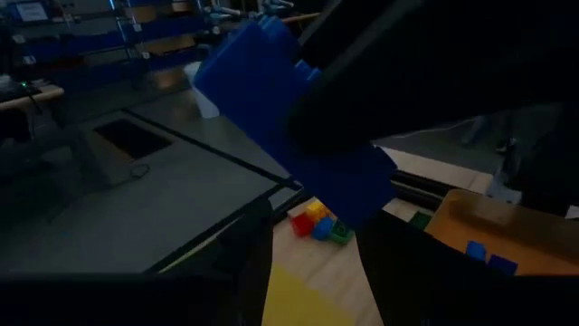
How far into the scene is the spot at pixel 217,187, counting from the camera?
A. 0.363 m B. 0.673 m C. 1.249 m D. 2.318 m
D. 2.318 m
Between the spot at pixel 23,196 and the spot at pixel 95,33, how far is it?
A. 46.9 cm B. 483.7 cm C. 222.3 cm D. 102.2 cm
C. 222.3 cm
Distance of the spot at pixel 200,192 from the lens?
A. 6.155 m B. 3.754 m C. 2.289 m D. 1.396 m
C. 2.289 m
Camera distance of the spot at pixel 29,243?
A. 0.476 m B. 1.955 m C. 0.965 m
B. 1.955 m
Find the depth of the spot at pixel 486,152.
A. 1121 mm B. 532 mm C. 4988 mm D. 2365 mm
D. 2365 mm
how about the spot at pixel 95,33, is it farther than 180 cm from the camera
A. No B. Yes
B. Yes
